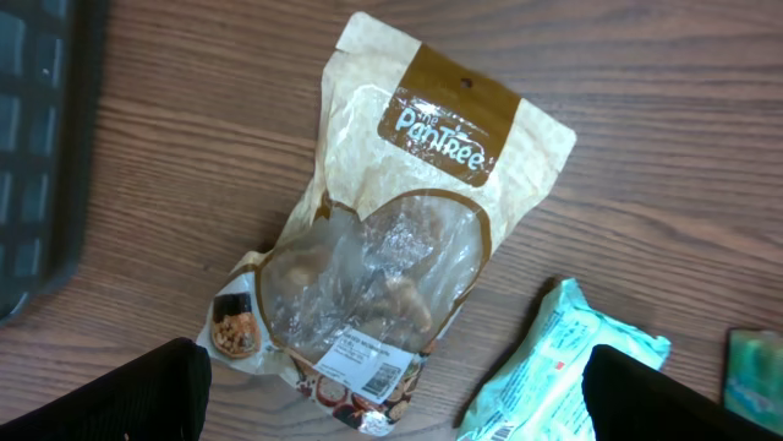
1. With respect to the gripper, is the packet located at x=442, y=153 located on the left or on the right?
right
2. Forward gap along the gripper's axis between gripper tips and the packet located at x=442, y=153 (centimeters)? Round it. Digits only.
15
